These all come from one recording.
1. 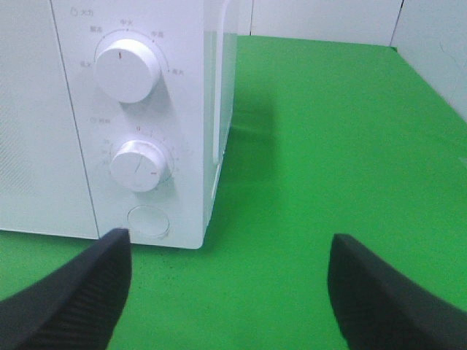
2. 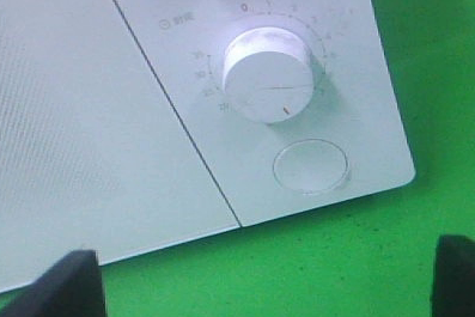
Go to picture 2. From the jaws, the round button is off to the right as seen in the photo.
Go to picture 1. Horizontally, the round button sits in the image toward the left.
